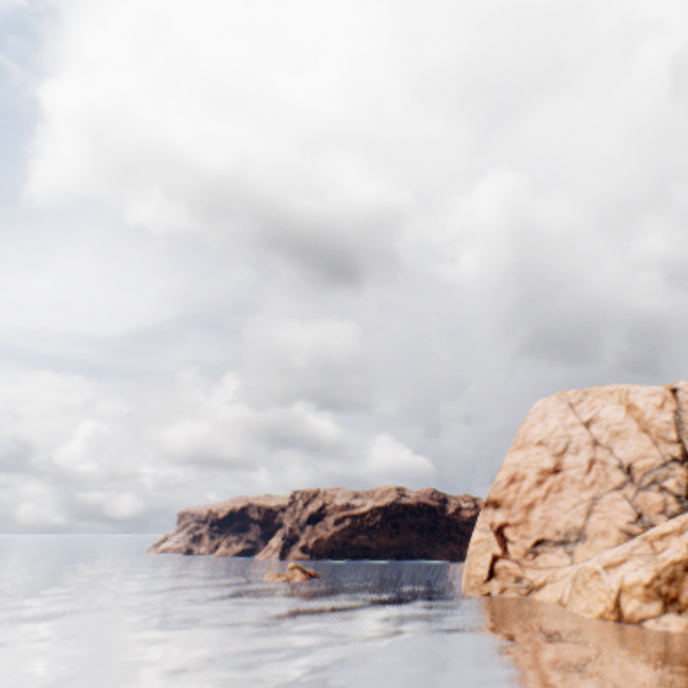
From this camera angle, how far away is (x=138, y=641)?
137ft

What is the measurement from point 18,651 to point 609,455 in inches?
2675

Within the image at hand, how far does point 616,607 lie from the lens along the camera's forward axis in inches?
1864

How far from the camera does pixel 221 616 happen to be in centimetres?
5225

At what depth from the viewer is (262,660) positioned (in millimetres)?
35346

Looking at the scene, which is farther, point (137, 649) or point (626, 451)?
point (626, 451)

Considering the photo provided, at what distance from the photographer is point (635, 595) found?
46389 mm

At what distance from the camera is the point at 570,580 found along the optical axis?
191ft

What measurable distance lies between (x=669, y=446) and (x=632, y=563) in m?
26.3

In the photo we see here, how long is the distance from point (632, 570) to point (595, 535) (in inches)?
875

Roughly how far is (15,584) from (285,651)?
59.8 m

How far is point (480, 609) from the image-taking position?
54.6 m

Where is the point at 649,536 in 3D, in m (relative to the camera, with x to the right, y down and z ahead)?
(29.21, 18.28, 51.99)

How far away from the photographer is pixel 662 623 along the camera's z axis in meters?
43.6

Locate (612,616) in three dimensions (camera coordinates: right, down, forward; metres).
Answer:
(23.11, 23.18, 47.28)

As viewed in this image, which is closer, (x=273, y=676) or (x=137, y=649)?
(x=273, y=676)

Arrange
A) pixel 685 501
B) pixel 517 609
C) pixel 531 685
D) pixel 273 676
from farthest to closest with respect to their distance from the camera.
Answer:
pixel 685 501, pixel 517 609, pixel 273 676, pixel 531 685

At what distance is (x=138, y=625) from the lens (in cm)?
4827

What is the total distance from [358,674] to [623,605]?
2769cm

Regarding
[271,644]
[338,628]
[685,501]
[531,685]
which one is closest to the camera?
[531,685]

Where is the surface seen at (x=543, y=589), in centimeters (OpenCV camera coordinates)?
(2241, 2715, 6192)

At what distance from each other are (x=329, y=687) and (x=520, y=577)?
43.5 meters

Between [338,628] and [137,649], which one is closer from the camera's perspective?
[137,649]
